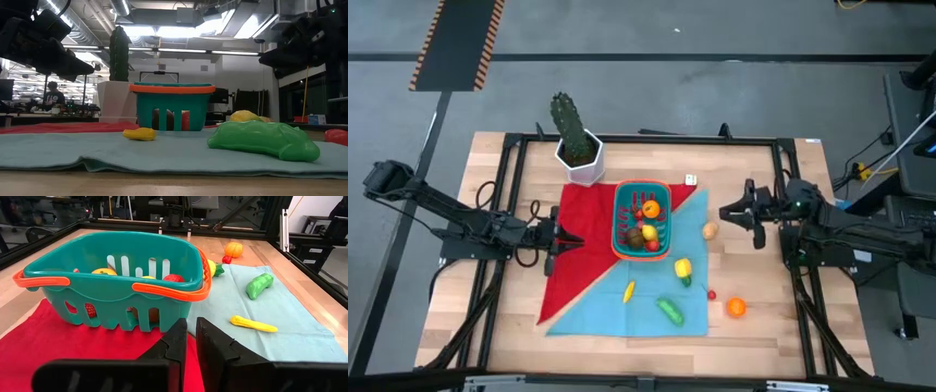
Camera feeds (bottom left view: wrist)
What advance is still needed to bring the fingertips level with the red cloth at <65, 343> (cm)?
10.1 cm
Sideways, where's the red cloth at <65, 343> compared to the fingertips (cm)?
Left: 15.8 cm
